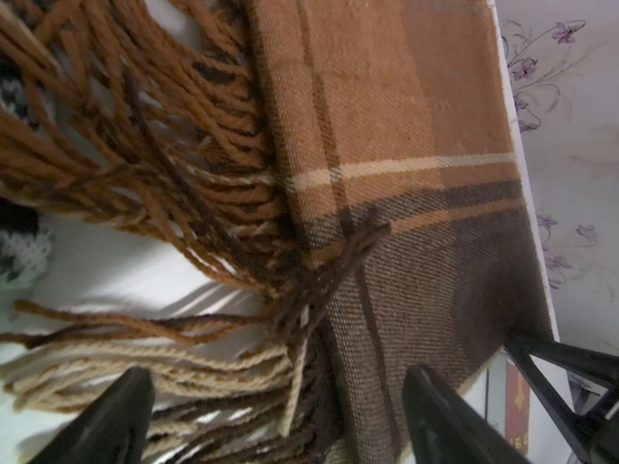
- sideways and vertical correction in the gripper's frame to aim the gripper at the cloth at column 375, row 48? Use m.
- Right by 0.054 meters, up by 0.085 meters
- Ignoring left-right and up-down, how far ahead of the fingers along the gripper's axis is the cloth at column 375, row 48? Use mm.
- 135 millimeters
